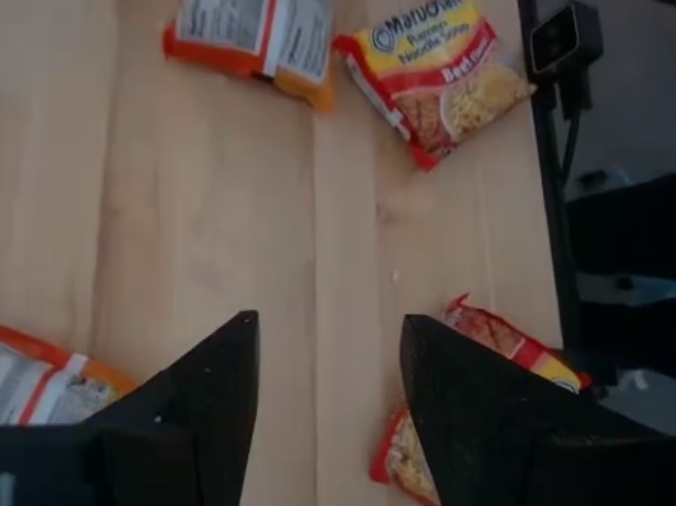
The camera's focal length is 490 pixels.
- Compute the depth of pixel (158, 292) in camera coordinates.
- 0.287 m
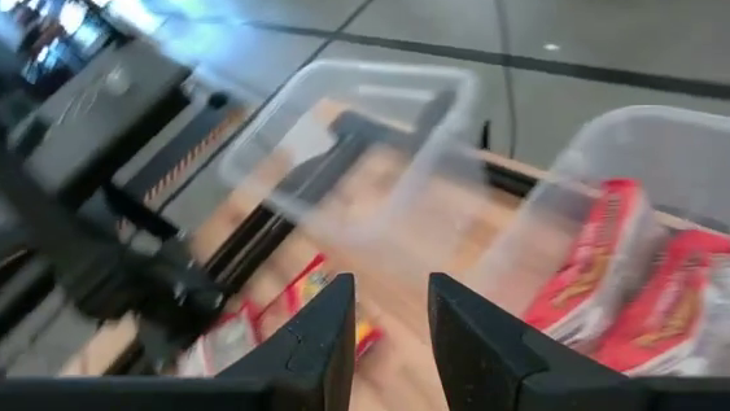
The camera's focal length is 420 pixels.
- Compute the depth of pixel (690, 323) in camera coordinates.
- 0.238 m
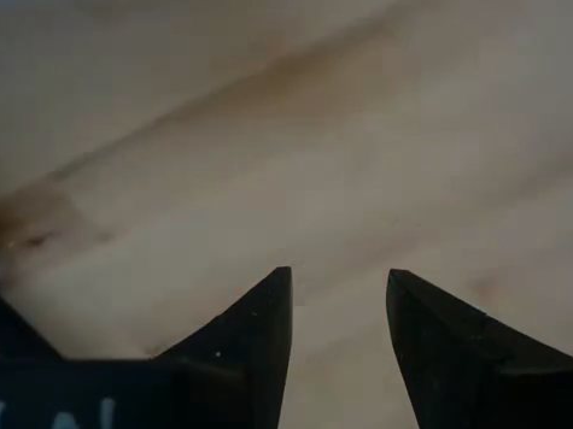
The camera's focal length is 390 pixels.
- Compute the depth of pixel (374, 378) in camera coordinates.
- 0.318 m
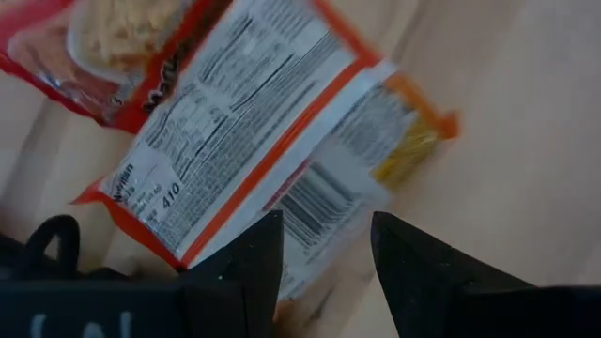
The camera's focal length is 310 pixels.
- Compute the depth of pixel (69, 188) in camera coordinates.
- 0.158 m
